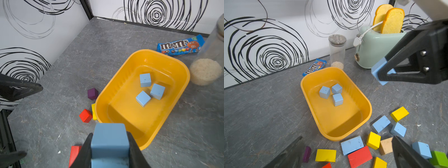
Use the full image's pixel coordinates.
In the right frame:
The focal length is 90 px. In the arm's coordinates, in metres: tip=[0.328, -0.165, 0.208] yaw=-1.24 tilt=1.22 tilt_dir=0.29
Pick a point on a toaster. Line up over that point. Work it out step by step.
Toaster: at (374, 49)
Going straight down, the gripper lands at: (339, 162)
Offset right in the image ≈ 0.125 m
Offset up in the image ≈ 0.359 m
Image right, in the arm's axes = (cos(yaw), sin(yaw)) = (cos(-1.24), sin(-1.24)) = (0.325, -0.946)
Image up, in the arm's axes = (-sin(yaw), cos(yaw)) = (0.946, 0.325)
Move = offset right × image right + offset up × image up = 0.125 × (0.325, -0.946) + 0.359 × (0.946, 0.325) = (0.380, -0.002) m
Target = tip + move = (0.328, -0.165) + (0.380, -0.002) = (0.708, -0.167) m
Distance to move = √(0.380² + (-0.002)²) = 0.380 m
Lined up before the move (within 0.02 m)? 0.380 ≥ 0.02, so no
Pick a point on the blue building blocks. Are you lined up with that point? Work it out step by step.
Blue building blocks: at (337, 99)
Going straight down, the gripper lands at: (339, 162)
Offset right in the image ≈ -0.018 m
Offset up in the image ≈ 0.159 m
Image right, in the arm's axes = (cos(yaw), sin(yaw)) = (cos(-1.24), sin(-1.24)) = (0.325, -0.946)
Image up, in the arm's axes = (-sin(yaw), cos(yaw)) = (0.946, 0.325)
Move = offset right × image right + offset up × image up = -0.018 × (0.325, -0.946) + 0.159 × (0.946, 0.325) = (0.145, 0.069) m
Target = tip + move = (0.328, -0.165) + (0.145, 0.069) = (0.473, -0.096) m
Distance to move = √(0.145² + 0.069²) = 0.161 m
Lined up (within 0.02 m)? 0.161 ≥ 0.02, so no
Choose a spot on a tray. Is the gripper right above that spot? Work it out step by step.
Tray: at (342, 120)
Going straight down, the gripper lands at: (339, 162)
Offset right in the image ≈ 0.001 m
Offset up in the image ≈ 0.102 m
Image right, in the arm's axes = (cos(yaw), sin(yaw)) = (cos(-1.24), sin(-1.24)) = (0.325, -0.946)
Image up, in the arm's axes = (-sin(yaw), cos(yaw)) = (0.946, 0.325)
Move = offset right × image right + offset up × image up = 0.001 × (0.325, -0.946) + 0.102 × (0.946, 0.325) = (0.097, 0.032) m
Target = tip + move = (0.328, -0.165) + (0.097, 0.032) = (0.425, -0.133) m
Distance to move = √(0.097² + 0.032²) = 0.102 m
Lined up (within 0.02 m)? 0.102 ≥ 0.02, so no
